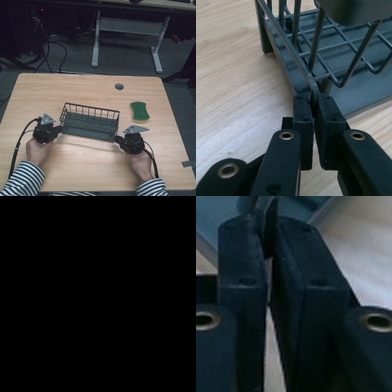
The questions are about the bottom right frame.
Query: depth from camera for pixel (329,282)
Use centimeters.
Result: 7.6 cm
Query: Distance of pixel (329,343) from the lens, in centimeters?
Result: 7.8 cm
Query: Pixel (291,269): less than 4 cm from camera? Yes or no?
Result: no
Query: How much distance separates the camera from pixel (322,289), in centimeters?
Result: 7.4 cm
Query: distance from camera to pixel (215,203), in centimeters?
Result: 12.2 cm
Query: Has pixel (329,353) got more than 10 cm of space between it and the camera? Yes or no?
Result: no
